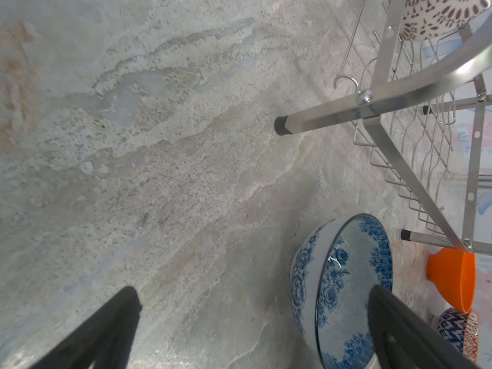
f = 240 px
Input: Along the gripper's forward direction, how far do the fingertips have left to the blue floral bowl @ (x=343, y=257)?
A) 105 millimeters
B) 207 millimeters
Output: A
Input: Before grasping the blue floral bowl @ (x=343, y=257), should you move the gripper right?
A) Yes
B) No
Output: A
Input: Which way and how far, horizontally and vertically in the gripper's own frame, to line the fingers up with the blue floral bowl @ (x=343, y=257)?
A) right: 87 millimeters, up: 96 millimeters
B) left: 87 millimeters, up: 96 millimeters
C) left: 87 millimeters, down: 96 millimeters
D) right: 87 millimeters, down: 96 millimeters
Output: D
